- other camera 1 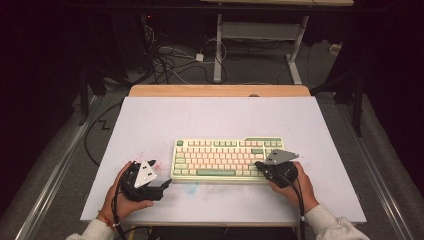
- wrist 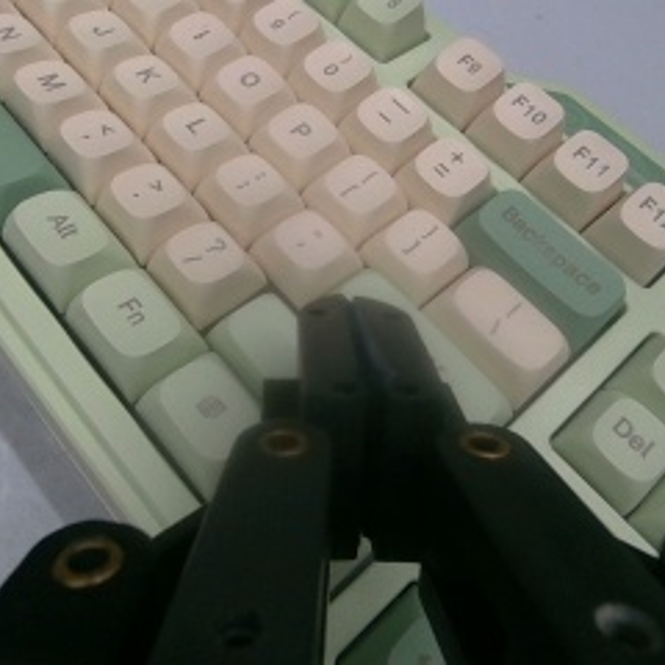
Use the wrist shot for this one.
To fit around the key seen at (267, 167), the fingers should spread 1.6 cm.
